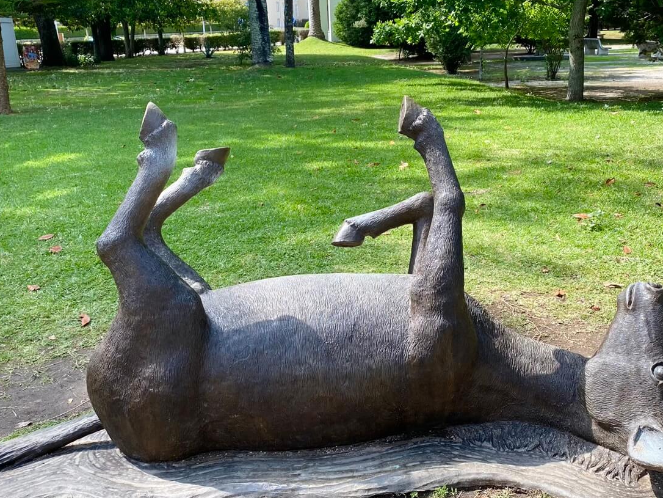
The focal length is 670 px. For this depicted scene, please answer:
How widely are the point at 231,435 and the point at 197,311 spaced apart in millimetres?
548

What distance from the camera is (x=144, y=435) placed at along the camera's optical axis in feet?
8.97

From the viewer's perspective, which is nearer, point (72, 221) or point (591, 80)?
point (72, 221)

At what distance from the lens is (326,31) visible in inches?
2788

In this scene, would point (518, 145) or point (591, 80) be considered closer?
point (518, 145)

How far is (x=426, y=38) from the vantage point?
2021 centimetres

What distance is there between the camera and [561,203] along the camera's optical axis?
6.76 metres

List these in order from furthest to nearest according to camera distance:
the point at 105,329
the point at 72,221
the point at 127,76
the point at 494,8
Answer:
the point at 127,76 > the point at 494,8 > the point at 72,221 > the point at 105,329

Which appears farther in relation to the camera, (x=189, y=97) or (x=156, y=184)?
(x=189, y=97)

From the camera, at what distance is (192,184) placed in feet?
10.2

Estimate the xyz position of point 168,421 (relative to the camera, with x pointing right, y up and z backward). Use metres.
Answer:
(-0.65, -0.69, -2.69)

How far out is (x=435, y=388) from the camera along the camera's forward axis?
2735mm

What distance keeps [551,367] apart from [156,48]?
45521 millimetres

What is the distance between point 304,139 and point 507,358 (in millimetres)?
8019

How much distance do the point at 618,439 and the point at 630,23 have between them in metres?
14.2

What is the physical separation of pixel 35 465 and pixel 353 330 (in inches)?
59.6

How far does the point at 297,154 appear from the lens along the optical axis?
9.42 meters

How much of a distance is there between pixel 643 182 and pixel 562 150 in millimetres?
1821

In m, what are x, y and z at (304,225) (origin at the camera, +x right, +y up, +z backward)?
(-0.25, 0.22, -6.34)

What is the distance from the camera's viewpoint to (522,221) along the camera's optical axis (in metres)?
6.27

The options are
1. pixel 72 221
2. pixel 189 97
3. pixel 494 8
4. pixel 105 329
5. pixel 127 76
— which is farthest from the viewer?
pixel 127 76

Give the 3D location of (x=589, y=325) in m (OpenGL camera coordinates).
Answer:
(1.66, -0.49, -4.24)

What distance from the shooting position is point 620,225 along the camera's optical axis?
6053 millimetres
